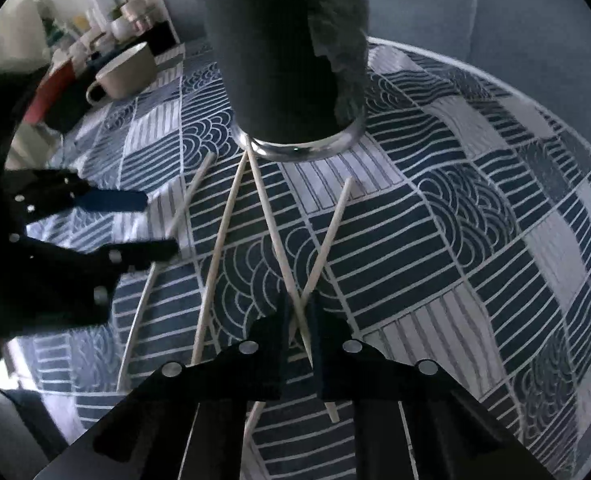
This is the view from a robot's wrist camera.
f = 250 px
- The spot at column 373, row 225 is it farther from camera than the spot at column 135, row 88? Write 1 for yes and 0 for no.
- 0
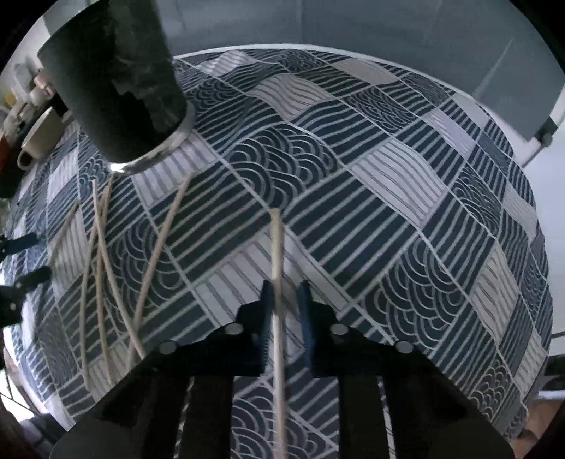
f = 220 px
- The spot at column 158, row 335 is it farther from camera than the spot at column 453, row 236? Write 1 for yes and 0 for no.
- 0
